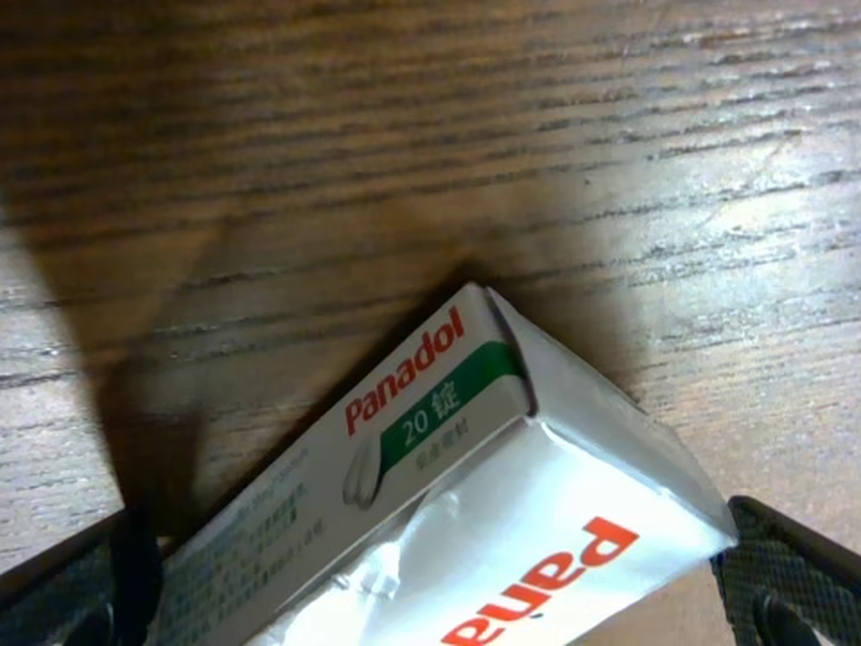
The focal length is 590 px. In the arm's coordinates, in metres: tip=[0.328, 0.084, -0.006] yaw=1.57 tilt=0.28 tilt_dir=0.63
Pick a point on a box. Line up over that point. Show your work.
Box: at (485, 505)
Going straight down, the gripper lands at: (426, 478)
Gap right in the image ≈ 0.003 m
Gap up in the image ≈ 0.029 m (measured in the arm's xy plane; from this camera angle, the point appears below the landing spot)
Image right, in the arm's axes = (cos(yaw), sin(yaw)) = (cos(1.57), sin(1.57)) = (0.001, 1.000)
Image up, in the arm's axes = (-sin(yaw), cos(yaw)) = (-1.000, 0.001)
Move = gap right × image right + gap up × image up = 0.003 × (0.001, 1.000) + 0.029 × (-1.000, 0.001) = (-0.029, 0.003) m
Target = tip + move = (0.328, 0.084) + (-0.029, 0.003) = (0.299, 0.087) m
Distance to move = √((-0.029)² + 0.003²) = 0.029 m
Already lined up (within 0.02 m)? 0.029 ≥ 0.02, so no
